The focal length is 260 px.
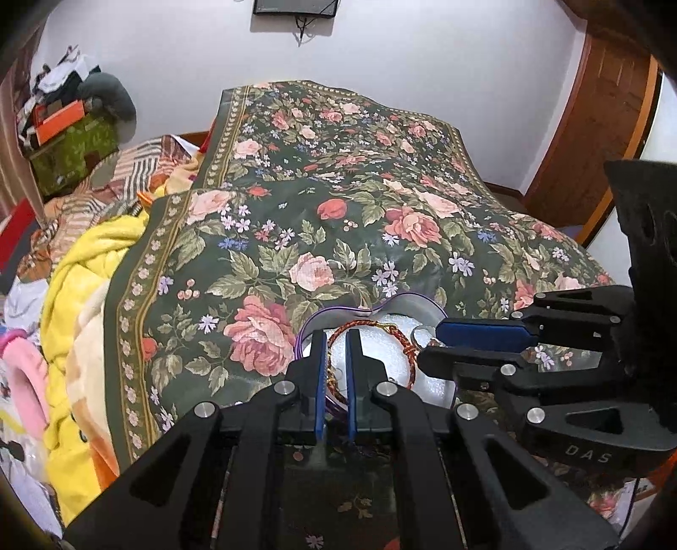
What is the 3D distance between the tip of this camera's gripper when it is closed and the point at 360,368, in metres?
0.039

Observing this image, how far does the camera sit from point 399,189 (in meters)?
0.284

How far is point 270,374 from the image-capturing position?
151mm

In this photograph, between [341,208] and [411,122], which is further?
[411,122]

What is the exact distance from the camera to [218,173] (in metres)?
0.388

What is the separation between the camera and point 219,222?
0.727 ft

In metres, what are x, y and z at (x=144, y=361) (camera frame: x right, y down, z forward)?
(-0.138, 0.063, 0.138)

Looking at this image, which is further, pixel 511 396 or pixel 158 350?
pixel 158 350

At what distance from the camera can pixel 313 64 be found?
41.04 inches

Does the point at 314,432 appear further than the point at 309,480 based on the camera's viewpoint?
No

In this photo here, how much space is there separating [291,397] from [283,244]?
16.2 centimetres

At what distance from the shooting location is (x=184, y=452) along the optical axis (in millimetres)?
50

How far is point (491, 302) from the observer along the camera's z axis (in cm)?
21.6

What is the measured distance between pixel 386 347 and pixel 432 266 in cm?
9.4

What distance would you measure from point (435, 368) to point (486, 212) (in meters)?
0.285

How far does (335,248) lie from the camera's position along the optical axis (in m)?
0.219

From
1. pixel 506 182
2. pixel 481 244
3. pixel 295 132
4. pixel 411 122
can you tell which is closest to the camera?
pixel 481 244

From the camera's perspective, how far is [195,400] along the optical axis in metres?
0.128

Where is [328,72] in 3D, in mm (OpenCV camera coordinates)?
(-61, -1072, 1094)

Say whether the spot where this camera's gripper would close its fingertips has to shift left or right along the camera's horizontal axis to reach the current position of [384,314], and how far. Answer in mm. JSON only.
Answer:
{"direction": "right", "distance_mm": 30}

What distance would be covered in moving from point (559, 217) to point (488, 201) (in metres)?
1.663

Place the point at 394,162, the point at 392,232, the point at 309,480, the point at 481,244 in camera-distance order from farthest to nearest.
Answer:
the point at 394,162, the point at 481,244, the point at 392,232, the point at 309,480

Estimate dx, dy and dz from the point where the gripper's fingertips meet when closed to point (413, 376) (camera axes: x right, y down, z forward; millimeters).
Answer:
(45, 28, 14)

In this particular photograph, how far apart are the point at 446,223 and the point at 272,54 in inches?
53.29

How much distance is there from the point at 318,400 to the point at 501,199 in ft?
7.607

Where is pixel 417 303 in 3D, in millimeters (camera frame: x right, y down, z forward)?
(54, 22, 174)

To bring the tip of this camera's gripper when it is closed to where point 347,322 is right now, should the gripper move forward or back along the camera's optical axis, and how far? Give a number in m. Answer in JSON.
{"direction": "forward", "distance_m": 0.027}
